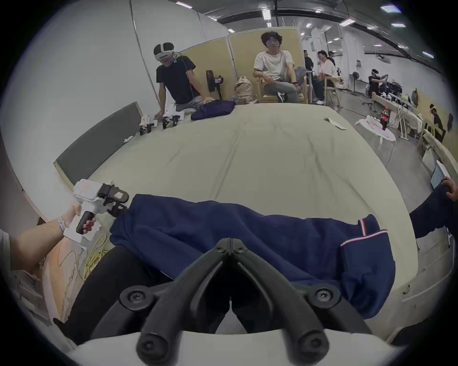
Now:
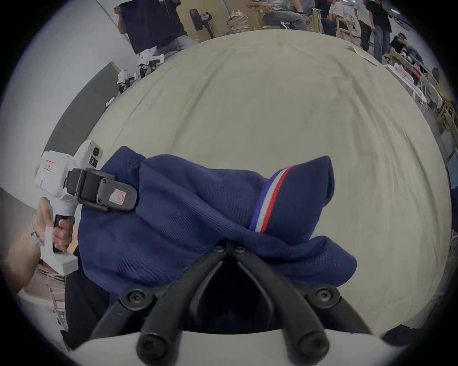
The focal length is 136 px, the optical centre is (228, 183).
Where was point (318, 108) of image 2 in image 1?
[291, 178]
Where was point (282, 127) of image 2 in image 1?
[273, 189]
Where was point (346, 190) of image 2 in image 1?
[301, 212]
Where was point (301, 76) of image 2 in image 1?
[285, 158]
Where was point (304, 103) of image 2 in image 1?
[284, 176]
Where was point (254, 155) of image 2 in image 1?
[261, 201]
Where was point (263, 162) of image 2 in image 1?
[265, 203]
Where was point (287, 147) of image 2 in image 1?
[275, 198]
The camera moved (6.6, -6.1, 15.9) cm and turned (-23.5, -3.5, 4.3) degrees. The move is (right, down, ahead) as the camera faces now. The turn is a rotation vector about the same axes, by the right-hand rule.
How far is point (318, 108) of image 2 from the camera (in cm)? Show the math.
In image 1: (291, 178)
Lens distortion: too large to triangulate
Estimated depth ≈ 12.7 cm
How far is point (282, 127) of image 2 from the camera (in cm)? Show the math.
In image 1: (273, 189)
Lens distortion: too large to triangulate
Estimated depth ≈ 13.1 cm
